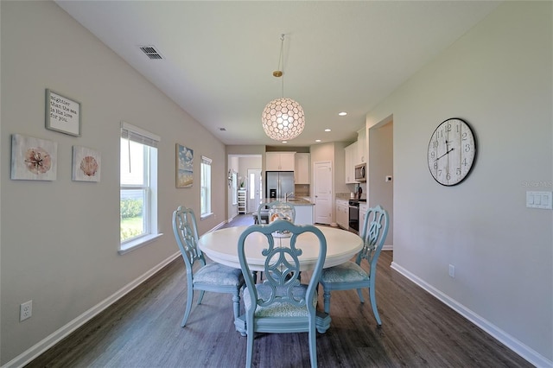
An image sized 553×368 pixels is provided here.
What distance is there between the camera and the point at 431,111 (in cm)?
257

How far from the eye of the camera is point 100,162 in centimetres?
221

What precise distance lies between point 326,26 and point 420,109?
62.0 inches

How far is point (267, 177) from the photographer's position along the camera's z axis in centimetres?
769

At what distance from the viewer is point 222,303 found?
2.35 metres

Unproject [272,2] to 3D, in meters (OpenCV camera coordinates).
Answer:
(-0.03, -1.32, 1.71)

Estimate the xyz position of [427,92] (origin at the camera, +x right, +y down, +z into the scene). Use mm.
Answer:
(1691, -1023, 2631)

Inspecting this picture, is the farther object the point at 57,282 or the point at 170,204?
the point at 170,204

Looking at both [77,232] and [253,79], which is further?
[253,79]

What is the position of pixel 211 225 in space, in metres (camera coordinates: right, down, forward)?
(-1.65, 1.04, 5.92)

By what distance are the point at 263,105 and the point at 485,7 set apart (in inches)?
110

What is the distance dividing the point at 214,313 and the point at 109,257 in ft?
3.86

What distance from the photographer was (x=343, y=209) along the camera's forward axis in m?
6.37

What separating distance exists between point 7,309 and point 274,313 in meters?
1.63

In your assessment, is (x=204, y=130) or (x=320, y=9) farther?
(x=204, y=130)

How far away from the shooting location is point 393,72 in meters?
2.79

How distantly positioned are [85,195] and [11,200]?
58 cm

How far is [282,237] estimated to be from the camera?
2100mm

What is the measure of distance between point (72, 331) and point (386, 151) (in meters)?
4.71

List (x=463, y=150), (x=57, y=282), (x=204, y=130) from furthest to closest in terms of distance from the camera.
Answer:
(x=204, y=130) > (x=463, y=150) > (x=57, y=282)

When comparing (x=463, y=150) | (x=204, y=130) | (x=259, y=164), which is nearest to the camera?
(x=463, y=150)

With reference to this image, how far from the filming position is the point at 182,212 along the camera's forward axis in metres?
2.17

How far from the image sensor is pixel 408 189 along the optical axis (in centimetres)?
303
